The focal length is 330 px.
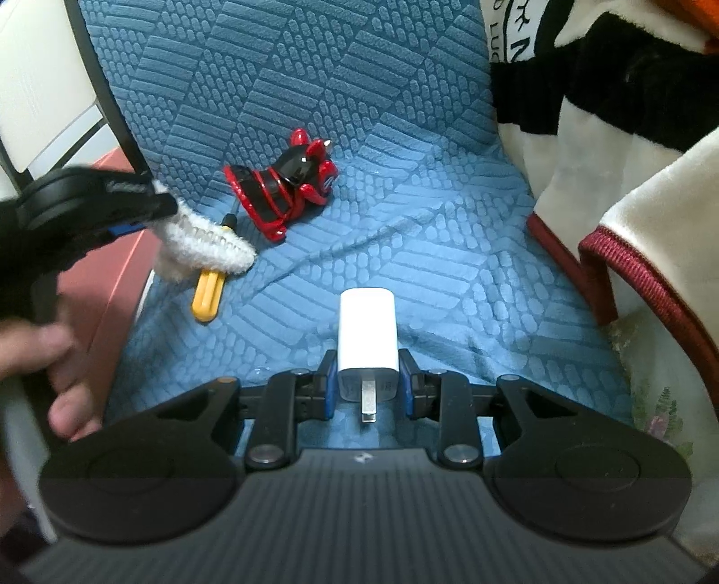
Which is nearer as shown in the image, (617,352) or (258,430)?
(258,430)

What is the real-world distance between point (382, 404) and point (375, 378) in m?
0.047

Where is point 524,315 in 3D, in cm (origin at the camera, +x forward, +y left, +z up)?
(17.5, -9.2, -2.0)

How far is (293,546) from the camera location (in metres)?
0.036

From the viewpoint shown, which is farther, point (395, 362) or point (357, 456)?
point (395, 362)

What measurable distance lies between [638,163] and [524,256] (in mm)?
104

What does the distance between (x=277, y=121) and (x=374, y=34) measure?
120 millimetres

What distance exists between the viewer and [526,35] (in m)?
0.175

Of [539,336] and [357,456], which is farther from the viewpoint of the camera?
[539,336]

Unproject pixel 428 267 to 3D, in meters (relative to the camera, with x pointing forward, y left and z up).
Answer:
(0.217, -0.042, 0.009)

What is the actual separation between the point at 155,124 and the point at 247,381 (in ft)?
0.874

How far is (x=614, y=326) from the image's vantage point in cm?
15.0

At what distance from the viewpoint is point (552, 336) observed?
0.535 feet

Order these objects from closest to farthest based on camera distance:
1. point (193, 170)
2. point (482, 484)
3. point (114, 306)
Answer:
1. point (482, 484)
2. point (114, 306)
3. point (193, 170)

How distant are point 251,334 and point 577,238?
21.5 cm

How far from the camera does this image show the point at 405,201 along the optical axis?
10.50 inches

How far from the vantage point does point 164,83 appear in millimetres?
234

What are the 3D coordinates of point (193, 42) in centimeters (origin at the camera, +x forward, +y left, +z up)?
(21.1, 15.3, 21.3)

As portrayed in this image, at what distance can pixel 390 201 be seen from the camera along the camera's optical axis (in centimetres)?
27.0

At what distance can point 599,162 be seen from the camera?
0.133 meters

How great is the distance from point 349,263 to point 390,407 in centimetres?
11.0

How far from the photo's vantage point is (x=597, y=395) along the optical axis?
135mm

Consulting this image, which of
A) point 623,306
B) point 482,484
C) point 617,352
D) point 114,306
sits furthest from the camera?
point 114,306
